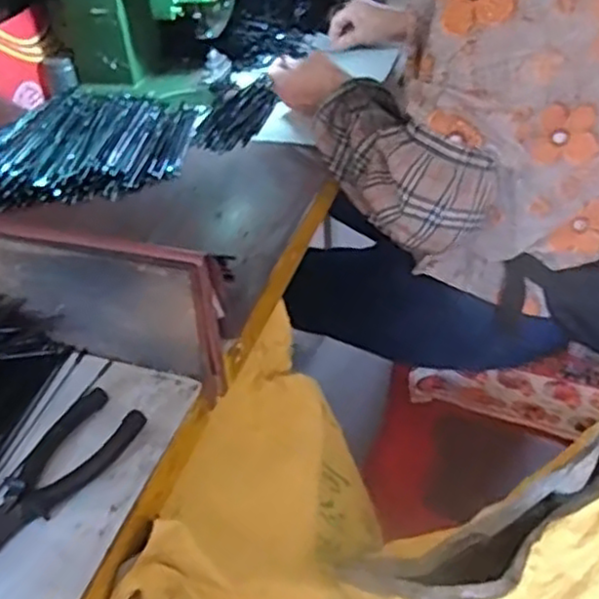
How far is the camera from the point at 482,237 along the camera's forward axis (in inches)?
31.48

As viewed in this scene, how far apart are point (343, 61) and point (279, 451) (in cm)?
65.2

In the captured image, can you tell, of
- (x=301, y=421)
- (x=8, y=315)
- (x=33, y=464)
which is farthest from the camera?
(x=301, y=421)

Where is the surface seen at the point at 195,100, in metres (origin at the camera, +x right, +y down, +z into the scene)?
(-0.154, -0.293, 1.019)

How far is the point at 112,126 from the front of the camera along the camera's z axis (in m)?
0.923

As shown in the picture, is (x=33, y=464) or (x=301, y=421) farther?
(x=301, y=421)

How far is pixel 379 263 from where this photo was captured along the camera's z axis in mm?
986

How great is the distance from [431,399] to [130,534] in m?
0.594

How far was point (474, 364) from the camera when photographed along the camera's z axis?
35.91 inches

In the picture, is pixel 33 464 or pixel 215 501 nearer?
pixel 33 464

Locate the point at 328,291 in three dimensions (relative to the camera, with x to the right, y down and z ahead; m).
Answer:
(0.041, -0.014, 1.059)

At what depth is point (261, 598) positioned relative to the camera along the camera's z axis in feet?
2.099

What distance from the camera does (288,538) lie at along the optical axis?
0.704m

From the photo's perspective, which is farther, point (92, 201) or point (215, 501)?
point (92, 201)

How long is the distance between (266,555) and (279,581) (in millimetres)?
33

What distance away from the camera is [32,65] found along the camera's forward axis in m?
1.057

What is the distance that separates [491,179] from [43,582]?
20.86 inches

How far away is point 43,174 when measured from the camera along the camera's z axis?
2.797ft

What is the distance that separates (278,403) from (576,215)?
366 millimetres

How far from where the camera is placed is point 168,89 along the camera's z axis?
1.032m

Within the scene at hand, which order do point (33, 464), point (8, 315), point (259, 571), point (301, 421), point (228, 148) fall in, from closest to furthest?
1. point (33, 464)
2. point (8, 315)
3. point (259, 571)
4. point (301, 421)
5. point (228, 148)

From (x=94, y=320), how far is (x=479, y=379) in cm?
54.3

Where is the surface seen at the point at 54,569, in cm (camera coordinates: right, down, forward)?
(-16.4, 17.9, 47.0)
